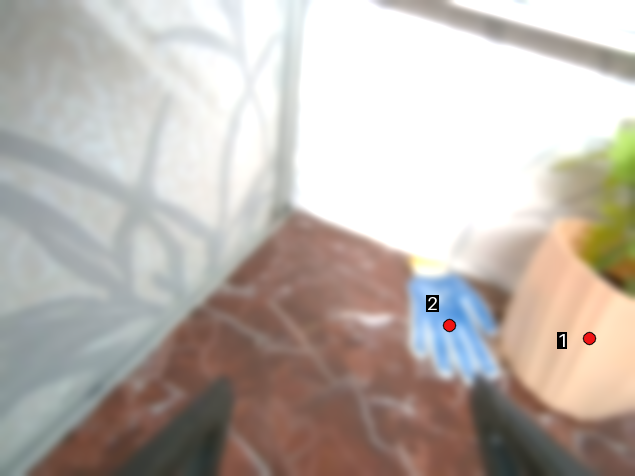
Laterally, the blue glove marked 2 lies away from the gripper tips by 154 millimeters right.
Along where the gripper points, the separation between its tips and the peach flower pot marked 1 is 142 millimeters.
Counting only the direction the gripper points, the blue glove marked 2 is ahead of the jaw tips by 250 millimeters.
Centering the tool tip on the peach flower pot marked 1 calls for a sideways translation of 251 millimeters right.
